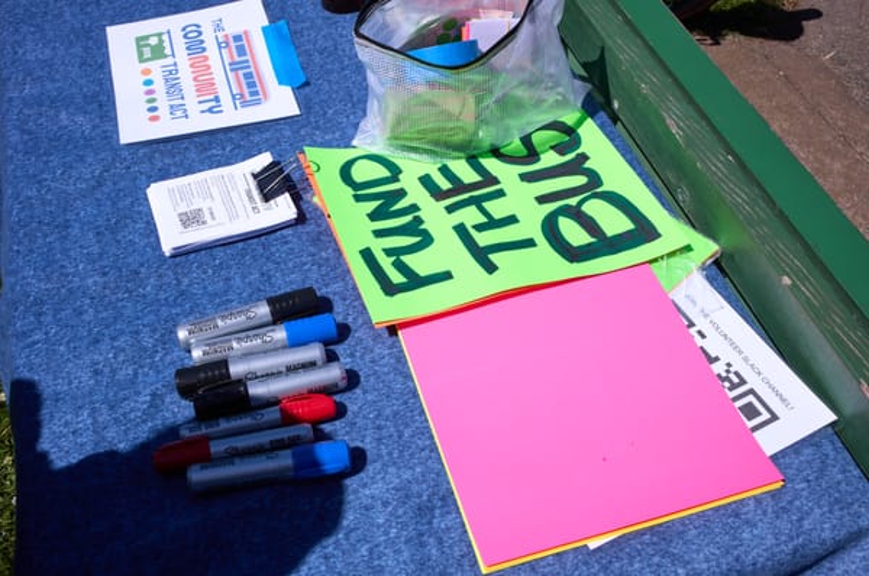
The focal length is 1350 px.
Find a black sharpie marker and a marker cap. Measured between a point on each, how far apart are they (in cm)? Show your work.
Black sharpie marker: at (268, 391), depth ≈ 116.8 cm
Marker cap: at (320, 459), depth ≈ 113.5 cm
Difference in the image plane ≈ 7.3 cm
Depth difference = 116.8 - 113.5 = 3.3 cm
Straight-line distance = √(difference in the image plane² + depth difference²) = √(7.3² + 3.3²) = 8.0 cm
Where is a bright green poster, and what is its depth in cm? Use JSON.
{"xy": [487, 219], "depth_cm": 130.6}
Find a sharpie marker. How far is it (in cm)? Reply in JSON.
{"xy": [228, 446], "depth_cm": 113.8}
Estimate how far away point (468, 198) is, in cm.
132.8
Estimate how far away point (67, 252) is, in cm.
131.2
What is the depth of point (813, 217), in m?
1.20
